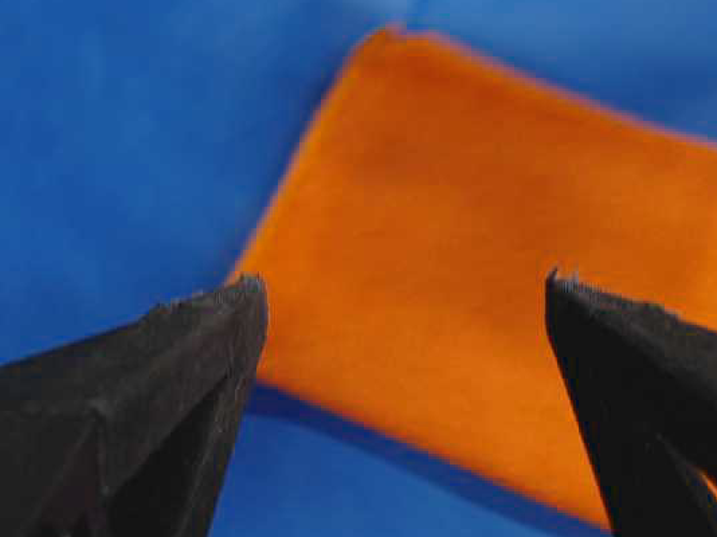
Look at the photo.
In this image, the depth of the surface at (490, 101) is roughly 319mm.
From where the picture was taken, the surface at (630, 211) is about 295mm away.
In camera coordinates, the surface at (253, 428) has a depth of 261mm.
